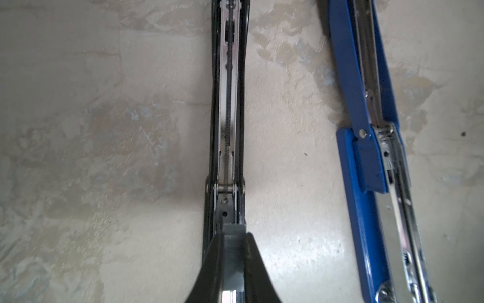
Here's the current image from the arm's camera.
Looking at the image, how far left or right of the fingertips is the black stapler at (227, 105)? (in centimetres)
Left: 0.2 centimeters
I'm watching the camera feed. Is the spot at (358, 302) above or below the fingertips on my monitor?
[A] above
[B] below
B
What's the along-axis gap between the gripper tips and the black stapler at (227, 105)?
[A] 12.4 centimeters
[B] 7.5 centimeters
B
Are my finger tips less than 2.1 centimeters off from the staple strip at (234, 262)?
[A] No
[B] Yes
B
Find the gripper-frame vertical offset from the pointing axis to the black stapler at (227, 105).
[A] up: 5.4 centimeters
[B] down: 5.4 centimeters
A
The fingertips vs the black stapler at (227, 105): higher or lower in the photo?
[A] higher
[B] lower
B
